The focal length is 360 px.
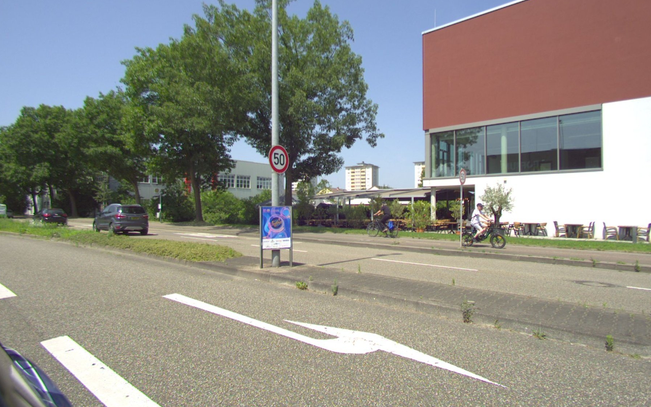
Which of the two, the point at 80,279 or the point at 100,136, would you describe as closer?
the point at 80,279

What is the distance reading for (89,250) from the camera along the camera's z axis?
1228 cm

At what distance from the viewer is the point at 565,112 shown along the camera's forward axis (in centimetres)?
2077

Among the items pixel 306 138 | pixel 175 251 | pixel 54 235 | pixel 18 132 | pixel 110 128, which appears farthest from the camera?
pixel 18 132

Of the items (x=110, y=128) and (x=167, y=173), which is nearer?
(x=167, y=173)

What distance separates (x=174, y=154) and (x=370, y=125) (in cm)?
1842

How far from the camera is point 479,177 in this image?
23.8 metres

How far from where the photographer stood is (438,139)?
2817cm

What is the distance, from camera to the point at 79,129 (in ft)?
115

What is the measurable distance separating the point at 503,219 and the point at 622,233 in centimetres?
579

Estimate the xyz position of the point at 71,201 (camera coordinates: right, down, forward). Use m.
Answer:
(-39.19, -0.29, 56.03)

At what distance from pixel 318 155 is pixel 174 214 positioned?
85.1 feet

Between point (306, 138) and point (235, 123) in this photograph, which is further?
point (306, 138)

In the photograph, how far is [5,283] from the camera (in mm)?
7075

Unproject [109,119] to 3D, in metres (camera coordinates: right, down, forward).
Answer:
(-22.19, -8.44, 37.16)

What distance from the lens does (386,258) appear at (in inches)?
462

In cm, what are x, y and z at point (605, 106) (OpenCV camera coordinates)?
(1520, -510, 1959)

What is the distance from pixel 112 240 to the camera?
12.2m

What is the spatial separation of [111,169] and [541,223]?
40949mm

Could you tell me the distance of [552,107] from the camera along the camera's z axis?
21.2 m

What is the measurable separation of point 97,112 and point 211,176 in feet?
56.0

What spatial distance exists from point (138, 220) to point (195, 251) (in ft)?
34.7

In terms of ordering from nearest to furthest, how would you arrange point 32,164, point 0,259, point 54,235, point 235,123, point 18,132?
point 0,259, point 54,235, point 235,123, point 18,132, point 32,164
